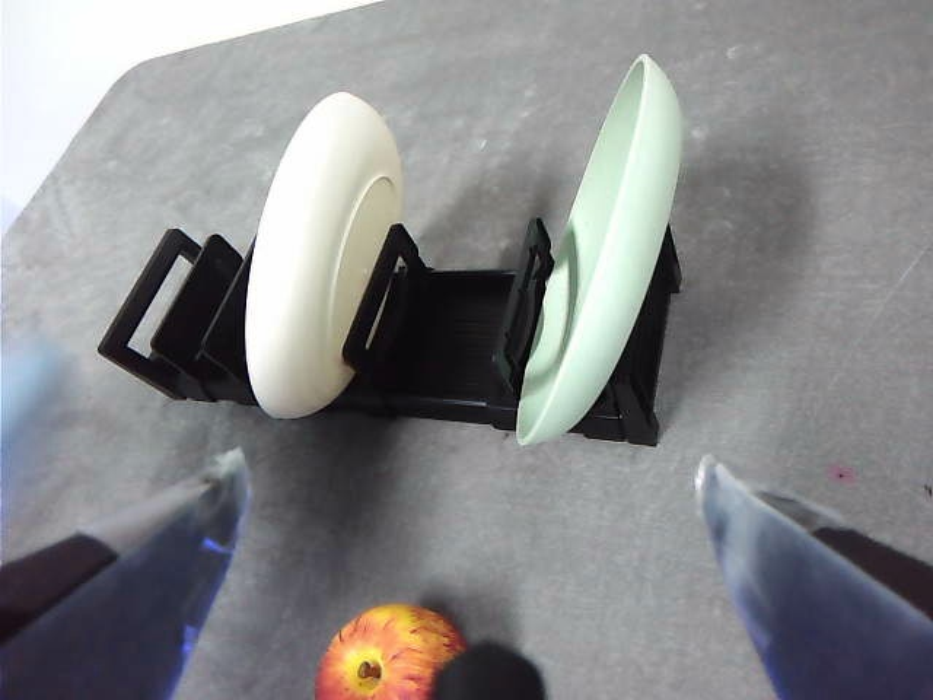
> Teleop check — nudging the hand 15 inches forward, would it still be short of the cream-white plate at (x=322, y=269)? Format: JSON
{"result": false}
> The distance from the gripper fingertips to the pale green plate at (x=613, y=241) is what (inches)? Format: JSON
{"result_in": 5.5}
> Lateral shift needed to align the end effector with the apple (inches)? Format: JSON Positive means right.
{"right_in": -1.5}
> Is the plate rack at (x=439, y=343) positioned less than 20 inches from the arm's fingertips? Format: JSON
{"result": true}
